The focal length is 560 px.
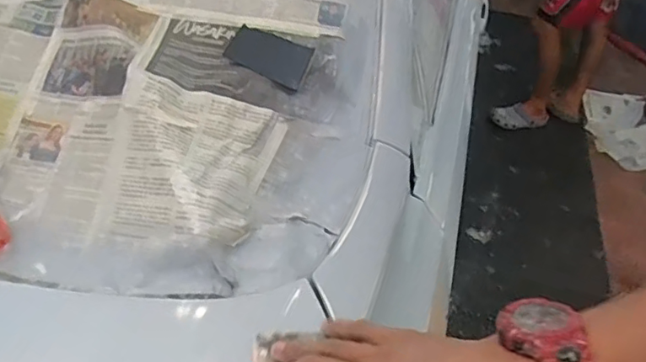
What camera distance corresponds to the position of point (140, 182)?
682 millimetres

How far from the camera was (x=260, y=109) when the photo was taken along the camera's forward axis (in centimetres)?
75.4

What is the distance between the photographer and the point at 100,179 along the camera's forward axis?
0.705m

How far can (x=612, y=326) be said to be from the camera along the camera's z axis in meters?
0.365

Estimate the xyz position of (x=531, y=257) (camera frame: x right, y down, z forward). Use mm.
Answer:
(746, 273, 1984)

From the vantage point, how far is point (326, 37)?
80.0 cm

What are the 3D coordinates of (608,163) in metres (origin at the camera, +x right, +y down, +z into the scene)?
(1.265, -0.077, 2.460)

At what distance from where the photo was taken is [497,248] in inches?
78.75

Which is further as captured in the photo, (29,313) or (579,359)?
(29,313)

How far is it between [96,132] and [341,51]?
1.153 feet

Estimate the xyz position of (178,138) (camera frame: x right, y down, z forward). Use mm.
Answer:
(-180, -53, 690)

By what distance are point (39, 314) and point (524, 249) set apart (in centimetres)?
175.7

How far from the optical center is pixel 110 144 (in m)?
0.710

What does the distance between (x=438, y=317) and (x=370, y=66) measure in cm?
37.3

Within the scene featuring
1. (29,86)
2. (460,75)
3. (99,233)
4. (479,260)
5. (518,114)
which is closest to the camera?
(99,233)

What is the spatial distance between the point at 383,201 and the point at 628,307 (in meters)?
0.407

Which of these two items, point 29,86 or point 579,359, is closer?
point 579,359

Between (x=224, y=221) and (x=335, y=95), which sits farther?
(x=335, y=95)

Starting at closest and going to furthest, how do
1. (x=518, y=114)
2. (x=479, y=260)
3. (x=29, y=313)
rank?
(x=29, y=313)
(x=479, y=260)
(x=518, y=114)

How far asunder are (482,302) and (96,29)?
57.11 inches

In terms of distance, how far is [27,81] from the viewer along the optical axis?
2.510 ft

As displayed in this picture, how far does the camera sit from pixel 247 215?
2.249ft

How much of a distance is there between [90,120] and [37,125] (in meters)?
0.079
